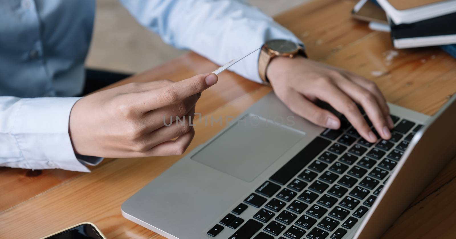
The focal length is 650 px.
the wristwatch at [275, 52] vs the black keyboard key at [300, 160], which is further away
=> the wristwatch
